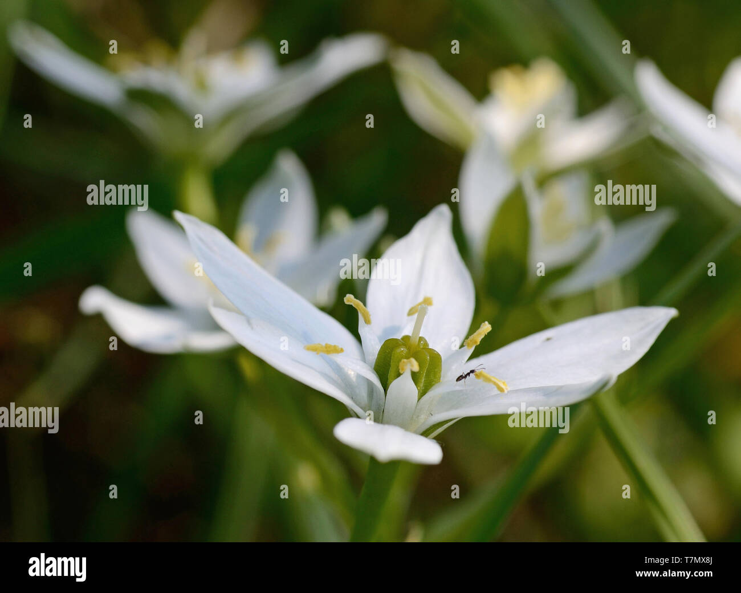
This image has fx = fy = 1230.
A straight line from the flower center located at (410,355) to the green stem located at (645,471) would be 1.0 inches long.
The range from the camera to the star of bethlehem flower located at (415,342) is 3.6 inches.
The distance from the camera to the flower center located at (410,355) comes out to 3.6 inches.
The curved petal located at (578,349) lies at roughly 3.5 inches from the camera.
The distance between the lens and the green stem located at (645,471) is 4.0 inches.
The Euclidean distance from the curved petal located at (578,349) to the star of bethlehem flower located at (415,342) measures 0.5 inches.
Of the spot at pixel (459,382) and the spot at pixel (325,259), the shallower in depth is the spot at pixel (459,382).
From the lens, the flower stalk located at (373,499) is about 3.6 inches away.
